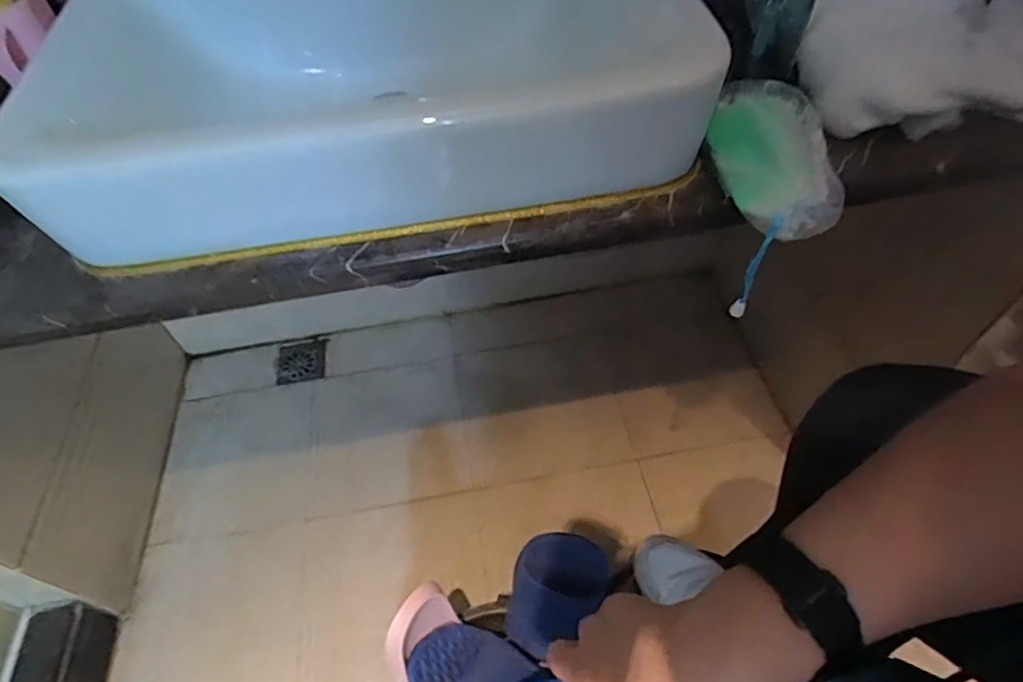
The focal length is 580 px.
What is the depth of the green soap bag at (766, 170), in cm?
45.4
